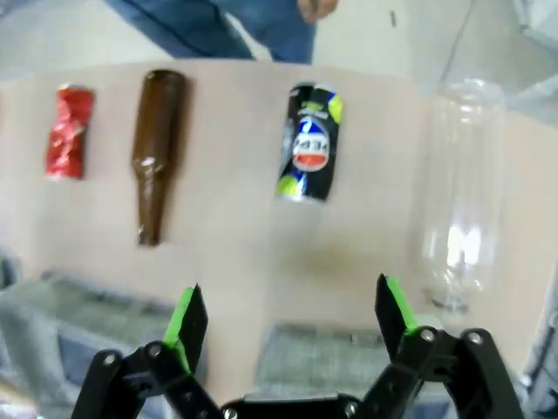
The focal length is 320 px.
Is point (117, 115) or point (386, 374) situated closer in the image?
point (386, 374)

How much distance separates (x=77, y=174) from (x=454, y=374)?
43.5 cm

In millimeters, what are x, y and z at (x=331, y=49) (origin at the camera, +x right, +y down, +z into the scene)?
(207, -653, 1128)

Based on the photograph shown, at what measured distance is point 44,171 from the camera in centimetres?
38.6

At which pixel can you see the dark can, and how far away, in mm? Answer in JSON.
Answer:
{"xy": [311, 154], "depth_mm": 284}

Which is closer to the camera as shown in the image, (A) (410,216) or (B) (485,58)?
(A) (410,216)

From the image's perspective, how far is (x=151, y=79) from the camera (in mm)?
302

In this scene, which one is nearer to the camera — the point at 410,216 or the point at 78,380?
the point at 410,216

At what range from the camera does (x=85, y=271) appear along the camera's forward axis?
380 millimetres

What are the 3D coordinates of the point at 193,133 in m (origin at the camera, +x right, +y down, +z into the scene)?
(-0.098, -0.095, 0.350)

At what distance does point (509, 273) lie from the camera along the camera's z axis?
0.305 meters

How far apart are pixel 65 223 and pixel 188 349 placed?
0.370m

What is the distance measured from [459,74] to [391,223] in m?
1.126

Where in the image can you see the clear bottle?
[458, 193]

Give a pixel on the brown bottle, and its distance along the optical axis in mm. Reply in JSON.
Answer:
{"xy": [158, 153], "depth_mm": 313}

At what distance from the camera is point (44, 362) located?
368 mm

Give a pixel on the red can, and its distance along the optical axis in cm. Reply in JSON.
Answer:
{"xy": [69, 131], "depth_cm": 33.6}

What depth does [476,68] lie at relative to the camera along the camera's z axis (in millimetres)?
1050

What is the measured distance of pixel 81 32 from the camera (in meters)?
1.219

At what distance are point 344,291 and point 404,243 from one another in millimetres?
83

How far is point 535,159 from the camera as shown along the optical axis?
294 mm
